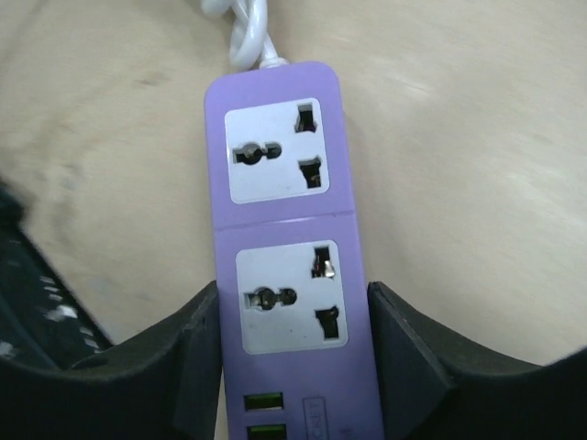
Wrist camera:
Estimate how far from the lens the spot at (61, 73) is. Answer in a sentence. The spot at (61, 73) sits 195 mm from the camera.
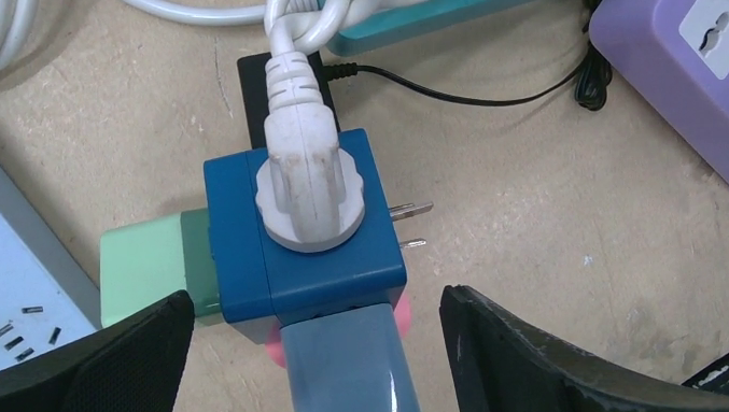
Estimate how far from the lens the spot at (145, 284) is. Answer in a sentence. The spot at (145, 284) sits 159 mm from the camera.
